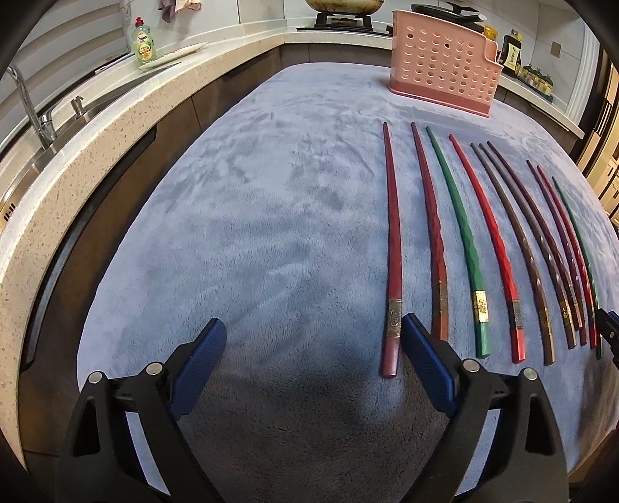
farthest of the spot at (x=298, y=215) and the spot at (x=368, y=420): the spot at (x=298, y=215)
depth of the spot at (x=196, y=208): 6 in
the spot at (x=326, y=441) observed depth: 3 in
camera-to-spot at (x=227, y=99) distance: 15 in
